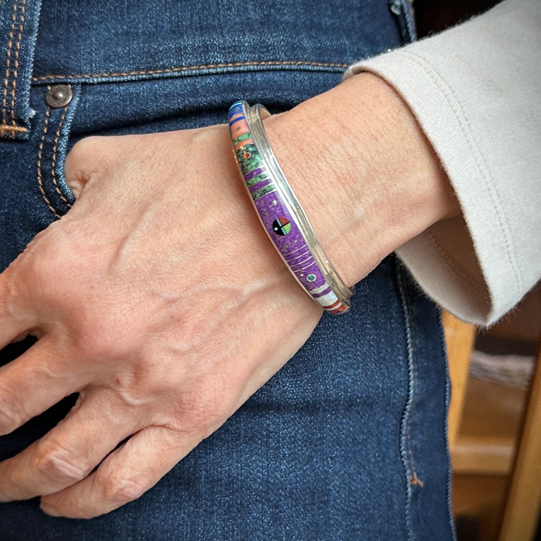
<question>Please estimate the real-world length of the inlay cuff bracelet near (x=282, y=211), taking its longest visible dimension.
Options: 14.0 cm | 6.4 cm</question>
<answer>6.4 cm</answer>
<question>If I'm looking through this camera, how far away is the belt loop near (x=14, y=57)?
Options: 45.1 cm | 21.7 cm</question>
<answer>21.7 cm</answer>
